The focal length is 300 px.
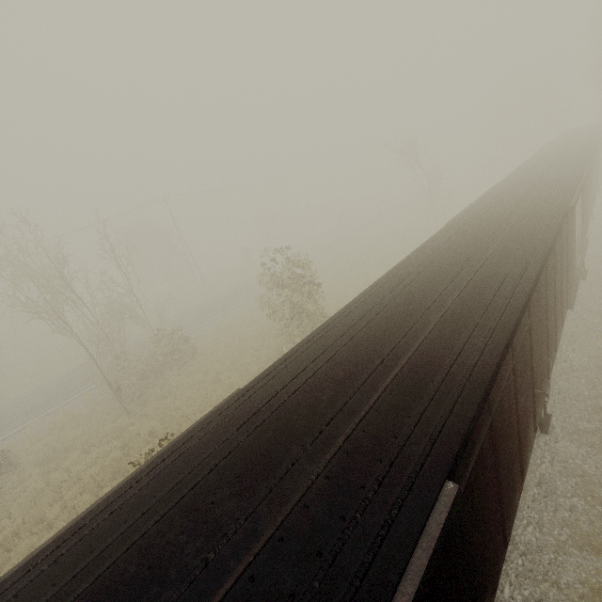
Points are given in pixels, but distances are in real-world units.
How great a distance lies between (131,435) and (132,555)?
13313 mm

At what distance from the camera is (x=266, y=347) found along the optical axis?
59.3 feet

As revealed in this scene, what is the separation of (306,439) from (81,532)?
9.17 ft

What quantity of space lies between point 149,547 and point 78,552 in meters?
0.98

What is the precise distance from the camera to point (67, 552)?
324cm

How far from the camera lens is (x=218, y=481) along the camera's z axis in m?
3.33

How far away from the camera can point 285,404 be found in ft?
13.8

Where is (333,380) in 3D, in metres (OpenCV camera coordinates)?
(0.47, 1.15, 4.34)

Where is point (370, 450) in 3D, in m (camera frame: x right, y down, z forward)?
(0.74, 1.60, 3.22)

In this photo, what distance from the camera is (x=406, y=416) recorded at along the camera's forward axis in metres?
3.52

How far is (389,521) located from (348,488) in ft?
1.48

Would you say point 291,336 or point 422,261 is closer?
point 422,261

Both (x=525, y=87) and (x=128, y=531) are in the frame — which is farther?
(x=525, y=87)

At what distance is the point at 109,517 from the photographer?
3490 mm

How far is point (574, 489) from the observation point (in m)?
6.71

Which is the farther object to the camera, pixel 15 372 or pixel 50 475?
pixel 15 372

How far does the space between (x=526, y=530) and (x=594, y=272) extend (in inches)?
552

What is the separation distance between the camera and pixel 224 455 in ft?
11.9

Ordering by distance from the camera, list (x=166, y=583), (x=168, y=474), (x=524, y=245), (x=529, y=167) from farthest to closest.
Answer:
1. (x=529, y=167)
2. (x=524, y=245)
3. (x=168, y=474)
4. (x=166, y=583)

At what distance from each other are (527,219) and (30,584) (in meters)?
11.9

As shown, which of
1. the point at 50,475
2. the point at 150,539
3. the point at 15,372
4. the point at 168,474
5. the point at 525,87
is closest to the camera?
the point at 150,539

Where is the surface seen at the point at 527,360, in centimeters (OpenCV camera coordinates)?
(428, 113, 570)

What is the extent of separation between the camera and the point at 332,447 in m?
3.34
